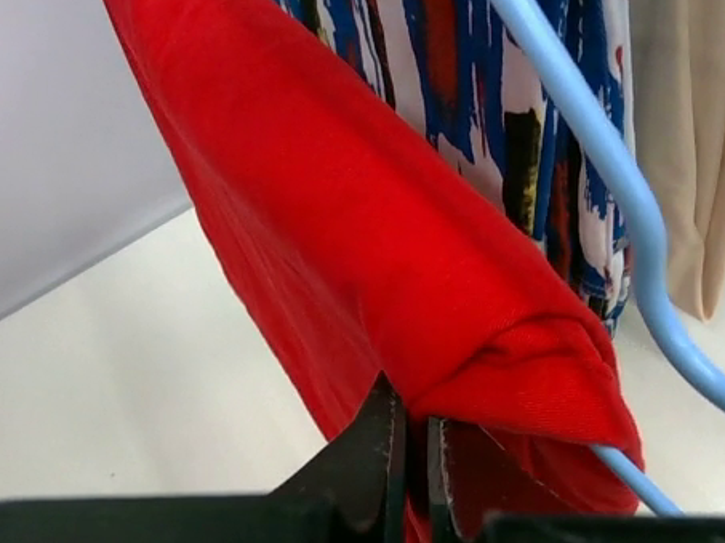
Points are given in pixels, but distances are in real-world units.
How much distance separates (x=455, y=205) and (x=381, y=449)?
0.179 ft

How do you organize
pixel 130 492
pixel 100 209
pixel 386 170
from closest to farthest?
1. pixel 386 170
2. pixel 130 492
3. pixel 100 209

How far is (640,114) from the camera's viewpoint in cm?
31.4

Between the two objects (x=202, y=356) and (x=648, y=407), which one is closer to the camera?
(x=648, y=407)

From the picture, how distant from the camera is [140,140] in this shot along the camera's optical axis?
58.5 cm

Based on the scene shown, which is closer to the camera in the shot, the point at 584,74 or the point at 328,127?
the point at 328,127

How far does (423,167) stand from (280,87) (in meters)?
0.046

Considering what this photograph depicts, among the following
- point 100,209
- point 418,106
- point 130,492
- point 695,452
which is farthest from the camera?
point 100,209

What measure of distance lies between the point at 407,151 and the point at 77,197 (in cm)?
52.2

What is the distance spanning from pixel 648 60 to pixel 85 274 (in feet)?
1.679

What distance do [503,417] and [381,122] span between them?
0.074 metres

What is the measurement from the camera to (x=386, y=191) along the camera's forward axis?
0.132 metres

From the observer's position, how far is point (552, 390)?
0.355 ft

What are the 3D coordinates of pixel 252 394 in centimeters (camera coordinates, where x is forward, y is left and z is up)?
(47.2, 8.2, -9.3)

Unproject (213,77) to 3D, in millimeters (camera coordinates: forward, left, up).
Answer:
(172, 39, 51)

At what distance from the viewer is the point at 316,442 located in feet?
1.419

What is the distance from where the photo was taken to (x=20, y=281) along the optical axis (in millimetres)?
603

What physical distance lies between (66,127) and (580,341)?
538 millimetres

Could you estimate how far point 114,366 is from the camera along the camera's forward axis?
525 mm

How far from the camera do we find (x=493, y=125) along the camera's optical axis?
0.282 meters

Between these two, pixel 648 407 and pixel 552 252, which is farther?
pixel 648 407

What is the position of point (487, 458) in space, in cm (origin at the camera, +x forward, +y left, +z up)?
(8.9, -1.8, -2.8)

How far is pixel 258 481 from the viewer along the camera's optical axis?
426 mm
